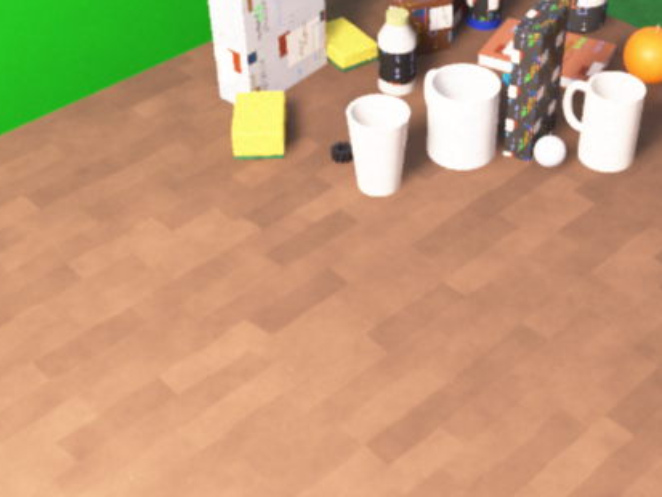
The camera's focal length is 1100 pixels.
### Camera-to-spot at (385,161) range? (Unit: m) Digits only.
1.34

### Kindly provide the distance between the spot at (486,28) and the mug located at (457,122). (Unit: m) Digits only.
0.36

### I need to know: is the spot at (451,84) nearer the camera than the spot at (170,403) is?
no

### As seen in the photo, which lies farther from the camera: the mug located at (457,122) or the spot at (486,28)?
spot at (486,28)

